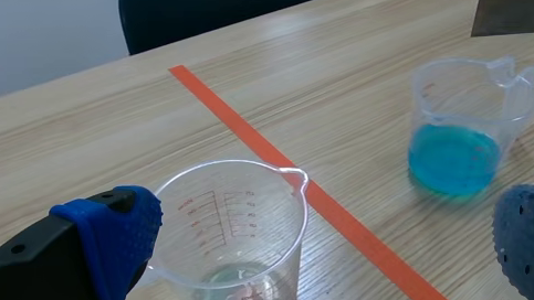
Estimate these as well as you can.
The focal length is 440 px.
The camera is 265 millimeters above the table.
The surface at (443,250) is 0 millimeters above the table.
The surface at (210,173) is 82 millimeters above the table.
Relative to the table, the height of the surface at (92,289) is 191 millimeters.
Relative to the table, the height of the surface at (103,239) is 198 millimeters.
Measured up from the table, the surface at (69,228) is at 206 millimeters.
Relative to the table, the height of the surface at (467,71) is 78 millimeters.
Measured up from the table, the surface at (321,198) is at 0 millimeters.
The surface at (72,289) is 196 millimeters above the table.
